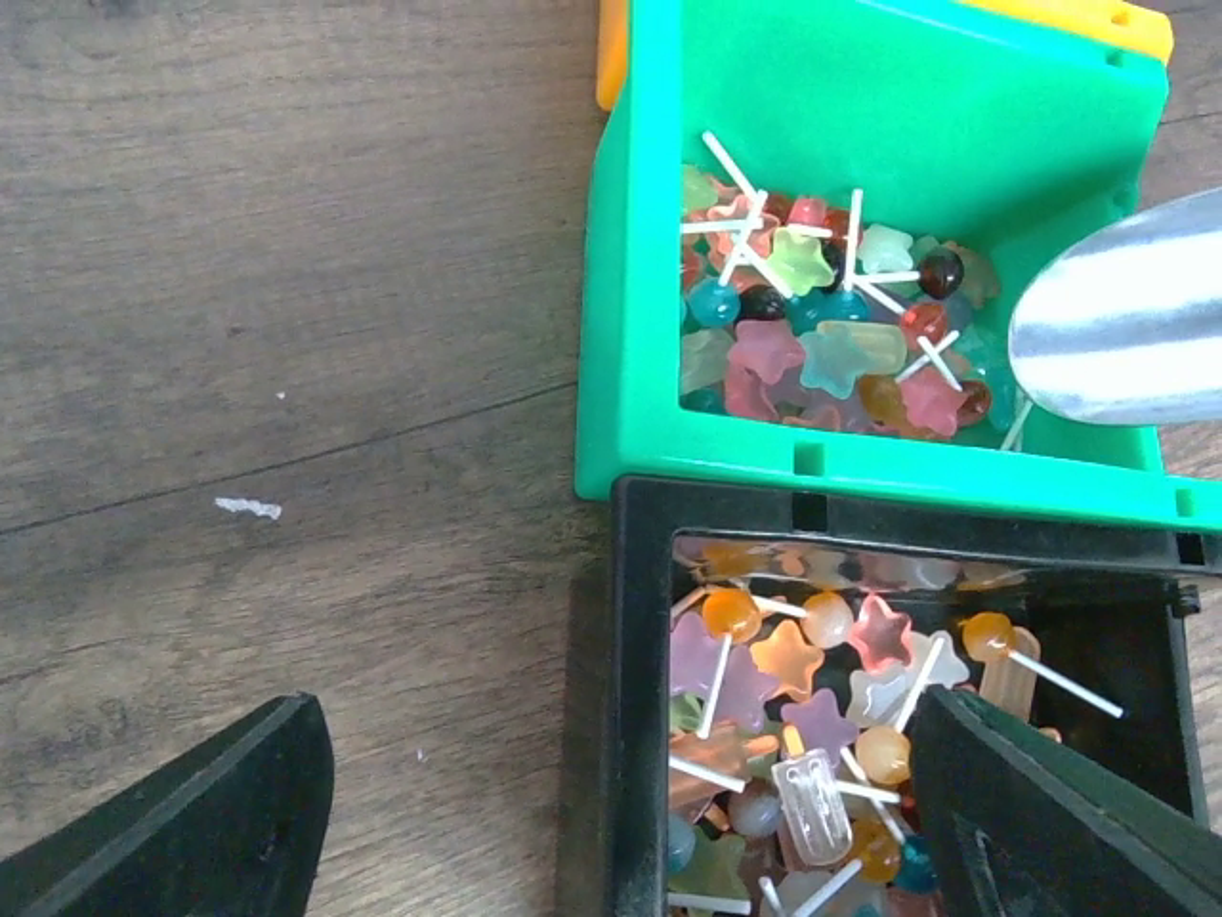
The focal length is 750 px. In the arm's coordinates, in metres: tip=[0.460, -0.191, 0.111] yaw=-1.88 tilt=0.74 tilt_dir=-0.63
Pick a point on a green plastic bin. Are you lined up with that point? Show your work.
Green plastic bin: at (990, 132)
Where the gripper would land, going straight down: (583, 725)
Gap right in the image ≈ 0.118 m
Gap up in the image ≈ 0.148 m
Image right, in the arm's axes = (cos(yaw), sin(yaw)) = (cos(-1.88), sin(-1.88)) = (-0.304, -0.953)
Image up, in the arm's axes = (-sin(yaw), cos(yaw)) = (0.953, -0.304)
Move = gap right · image right + gap up · image up = 0.118 · (-0.304, -0.953) + 0.148 · (0.953, -0.304) = (0.105, -0.157) m
New position = tip + move = (0.460, -0.191) + (0.105, -0.157) = (0.565, -0.348) m
Distance to move = √(0.105² + (-0.157)²) = 0.189 m
Lined up (within 0.02 m)? 0.189 ≥ 0.02, so no
